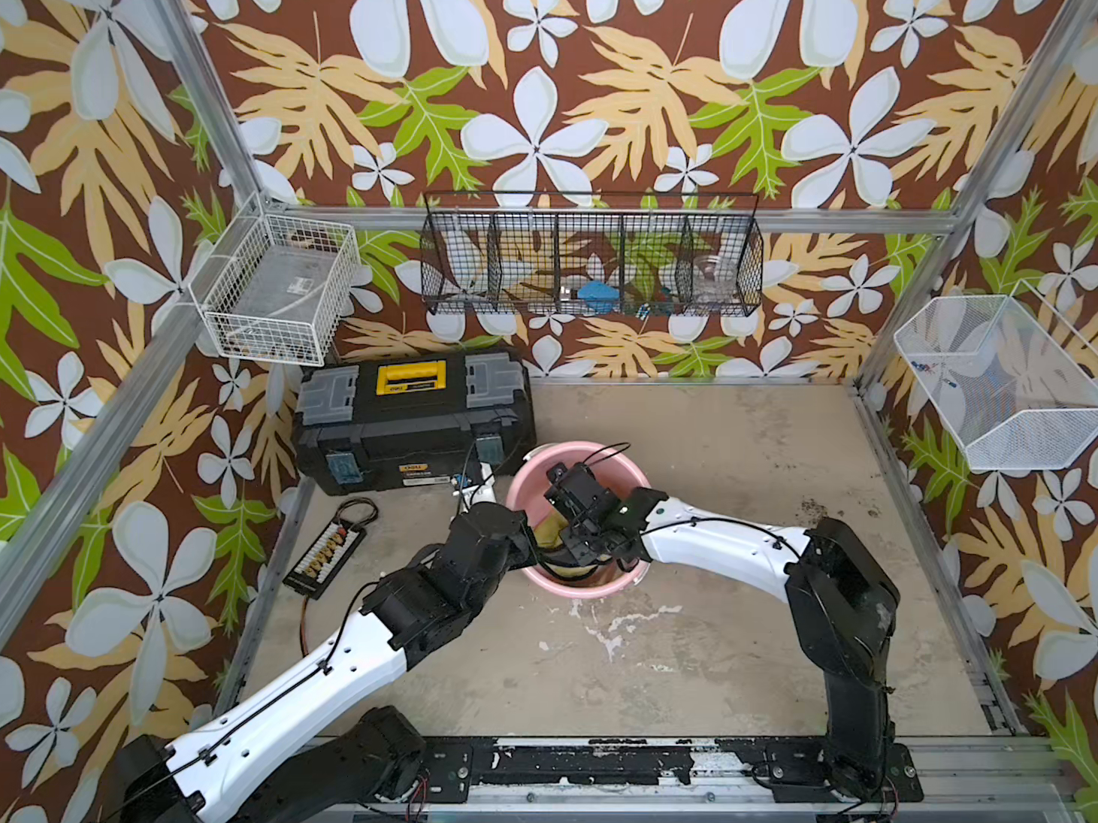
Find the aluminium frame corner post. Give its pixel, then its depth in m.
(1023, 113), 0.812 m
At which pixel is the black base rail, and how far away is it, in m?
(799, 768), 0.760 m
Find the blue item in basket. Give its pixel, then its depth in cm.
(598, 295), 96.2 cm
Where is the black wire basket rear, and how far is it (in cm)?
(510, 252), 99.2 cm
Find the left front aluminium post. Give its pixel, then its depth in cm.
(3, 583), 49.4 cm
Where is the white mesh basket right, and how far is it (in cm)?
(1017, 388), 82.9 cm
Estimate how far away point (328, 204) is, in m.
0.948
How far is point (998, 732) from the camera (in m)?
0.809
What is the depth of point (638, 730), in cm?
80.0
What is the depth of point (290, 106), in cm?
82.9
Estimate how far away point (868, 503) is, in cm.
103.9
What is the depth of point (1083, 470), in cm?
72.0
